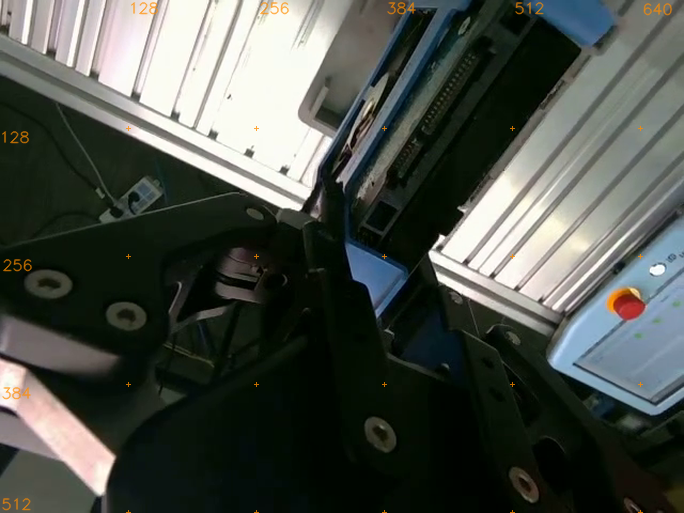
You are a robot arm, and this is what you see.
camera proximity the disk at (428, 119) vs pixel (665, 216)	the disk at (428, 119)
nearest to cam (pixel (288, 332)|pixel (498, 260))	pixel (288, 332)
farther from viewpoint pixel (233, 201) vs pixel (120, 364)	pixel (233, 201)
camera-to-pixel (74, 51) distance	0.39m
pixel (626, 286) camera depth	0.49m
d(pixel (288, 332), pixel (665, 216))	0.54m
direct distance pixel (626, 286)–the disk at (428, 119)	0.50m
